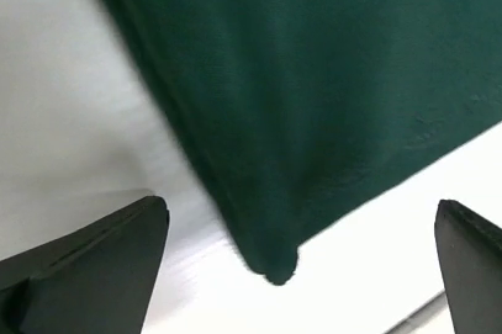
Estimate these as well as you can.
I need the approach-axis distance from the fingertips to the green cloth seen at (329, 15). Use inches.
Approx. 1.6in.
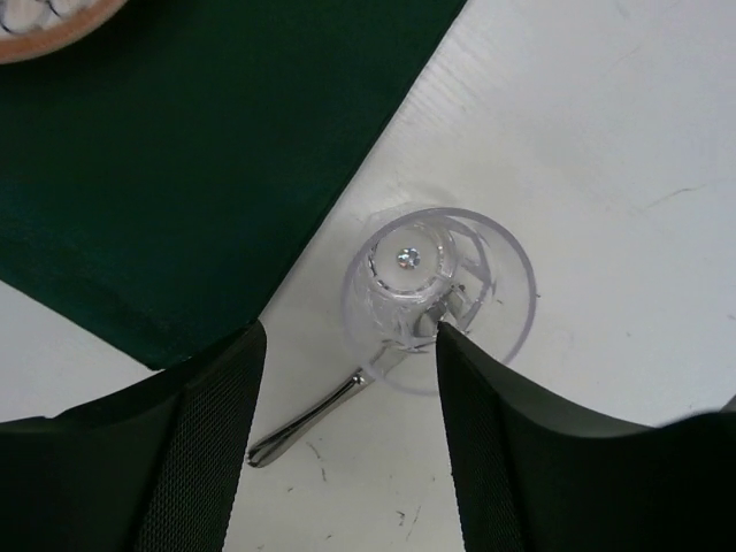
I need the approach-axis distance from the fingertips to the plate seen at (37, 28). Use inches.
Approx. 5.1in.
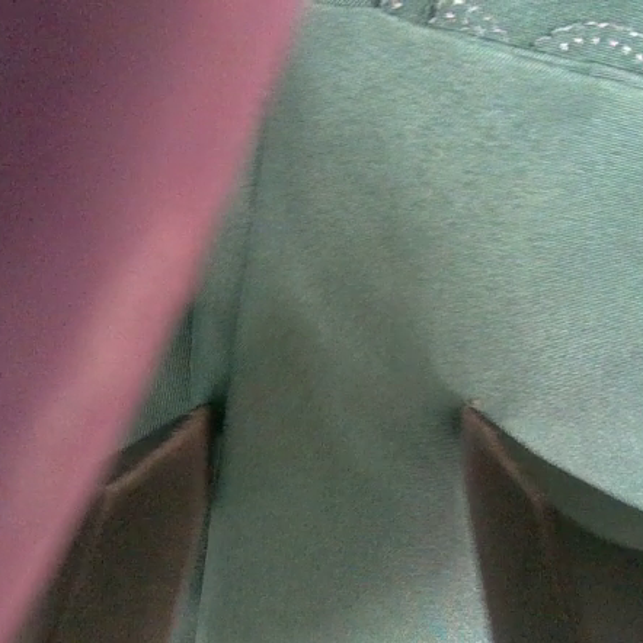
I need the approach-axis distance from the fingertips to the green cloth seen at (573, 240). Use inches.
Approx. 1.2in.
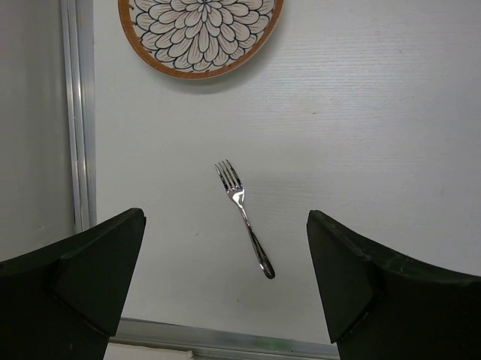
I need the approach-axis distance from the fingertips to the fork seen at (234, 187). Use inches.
Approx. 6.2in.
